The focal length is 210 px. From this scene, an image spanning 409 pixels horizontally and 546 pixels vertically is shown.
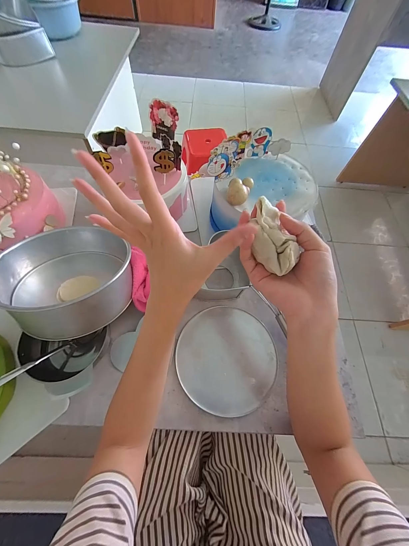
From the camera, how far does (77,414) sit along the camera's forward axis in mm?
318

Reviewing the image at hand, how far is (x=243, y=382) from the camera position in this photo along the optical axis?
35.3cm

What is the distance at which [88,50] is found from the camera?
43.04 inches

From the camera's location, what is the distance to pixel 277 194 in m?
0.399

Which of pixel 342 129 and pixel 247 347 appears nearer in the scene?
pixel 247 347

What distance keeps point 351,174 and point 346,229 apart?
346mm

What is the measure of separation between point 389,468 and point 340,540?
59.0 cm

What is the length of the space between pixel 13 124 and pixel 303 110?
1799 millimetres

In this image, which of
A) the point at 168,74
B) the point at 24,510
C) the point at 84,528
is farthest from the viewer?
the point at 168,74

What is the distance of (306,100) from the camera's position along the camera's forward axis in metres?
1.647

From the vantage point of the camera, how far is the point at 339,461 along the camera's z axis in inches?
9.59

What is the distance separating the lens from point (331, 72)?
1590mm

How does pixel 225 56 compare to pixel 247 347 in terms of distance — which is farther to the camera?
pixel 225 56

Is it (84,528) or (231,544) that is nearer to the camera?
(84,528)

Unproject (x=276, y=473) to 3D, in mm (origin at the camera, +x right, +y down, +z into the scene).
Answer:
(113, 316, 334)

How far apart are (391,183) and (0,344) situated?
5.925ft

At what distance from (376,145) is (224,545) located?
5.124 feet

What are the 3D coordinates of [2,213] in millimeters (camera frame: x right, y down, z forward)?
(-350, -103, 366)

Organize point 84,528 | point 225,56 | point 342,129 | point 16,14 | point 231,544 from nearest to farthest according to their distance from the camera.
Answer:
point 84,528
point 231,544
point 16,14
point 342,129
point 225,56

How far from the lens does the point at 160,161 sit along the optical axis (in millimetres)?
374

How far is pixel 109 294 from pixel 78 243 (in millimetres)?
155

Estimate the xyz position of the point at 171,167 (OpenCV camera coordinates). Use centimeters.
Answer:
(-6.2, -19.6, 39.4)

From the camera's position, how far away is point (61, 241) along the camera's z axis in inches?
14.89
